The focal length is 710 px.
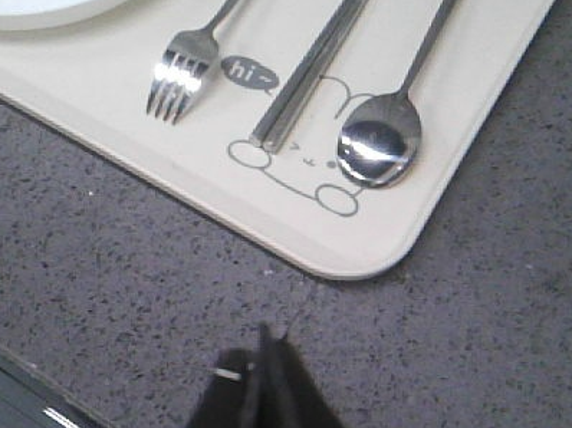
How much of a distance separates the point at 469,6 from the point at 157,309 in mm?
238

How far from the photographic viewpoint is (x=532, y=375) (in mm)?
288

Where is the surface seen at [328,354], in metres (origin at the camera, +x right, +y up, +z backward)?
(0.017, -0.056, -0.286)

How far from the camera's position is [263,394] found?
9.6 centimetres

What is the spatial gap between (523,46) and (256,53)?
134 millimetres

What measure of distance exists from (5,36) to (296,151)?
16.3cm

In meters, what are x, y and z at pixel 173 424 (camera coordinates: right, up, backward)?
(-0.043, -0.079, -0.267)

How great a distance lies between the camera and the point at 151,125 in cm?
33.6

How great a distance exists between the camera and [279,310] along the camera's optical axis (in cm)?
29.3

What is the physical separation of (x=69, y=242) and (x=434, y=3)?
23.4 cm

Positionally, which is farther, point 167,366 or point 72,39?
point 72,39

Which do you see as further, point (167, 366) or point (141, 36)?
point (141, 36)

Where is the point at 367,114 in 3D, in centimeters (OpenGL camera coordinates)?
(3.8, 4.7, -33.5)

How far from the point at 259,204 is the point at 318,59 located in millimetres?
91

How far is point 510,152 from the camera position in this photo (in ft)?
1.132

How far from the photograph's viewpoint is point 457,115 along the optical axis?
0.351 metres

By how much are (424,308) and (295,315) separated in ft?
0.178

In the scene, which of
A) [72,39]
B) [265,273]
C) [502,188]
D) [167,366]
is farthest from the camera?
[72,39]

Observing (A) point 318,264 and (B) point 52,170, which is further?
(B) point 52,170

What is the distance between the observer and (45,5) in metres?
0.370

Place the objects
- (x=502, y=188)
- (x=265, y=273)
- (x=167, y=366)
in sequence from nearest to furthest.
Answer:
(x=167, y=366)
(x=265, y=273)
(x=502, y=188)

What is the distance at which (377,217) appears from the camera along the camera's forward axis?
0.318 m

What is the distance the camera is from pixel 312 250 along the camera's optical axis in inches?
12.01
